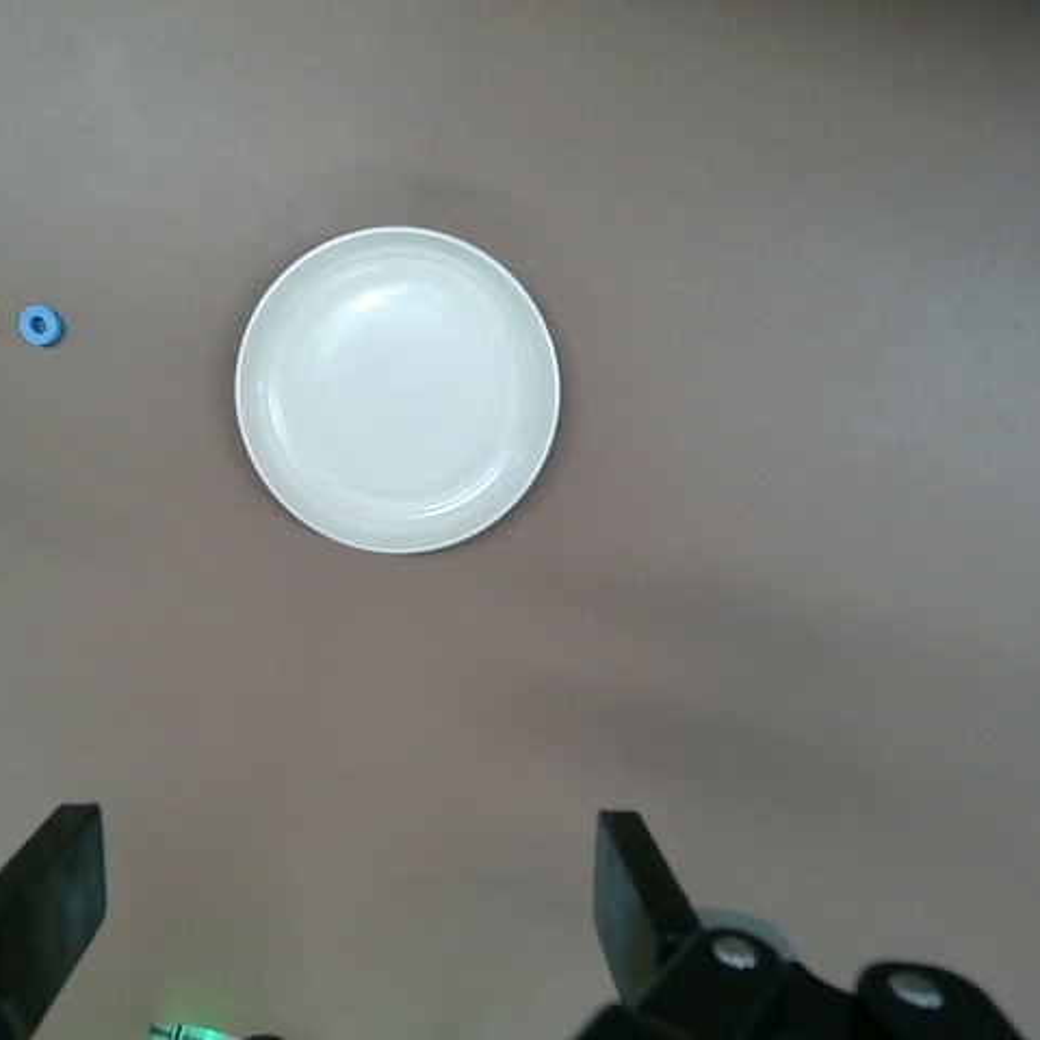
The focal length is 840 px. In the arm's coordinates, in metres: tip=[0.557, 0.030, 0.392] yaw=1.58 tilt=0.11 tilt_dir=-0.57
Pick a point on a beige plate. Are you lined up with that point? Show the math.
Beige plate: at (397, 391)
Where the gripper would land: (425, 492)
Gap right in the image ≈ -0.017 m
Gap up in the image ≈ 0.065 m
Image right, in the arm's axes = (cos(yaw), sin(yaw)) = (cos(1.58), sin(1.58)) = (-0.009, 1.000)
Image up, in the arm's axes = (-sin(yaw), cos(yaw)) = (-1.000, -0.009)
Move = gap right × image right + gap up × image up = -0.017 × (-0.009, 1.000) + 0.065 × (-1.000, -0.009) = (-0.065, -0.018) m
New position = tip + move = (0.557, 0.030) + (-0.065, -0.018) = (0.492, 0.012) m
Length of the move = √((-0.065)² + (-0.018)²) = 0.067 m
Lined up (within 0.02 m)? 0.067 ≥ 0.02, so no
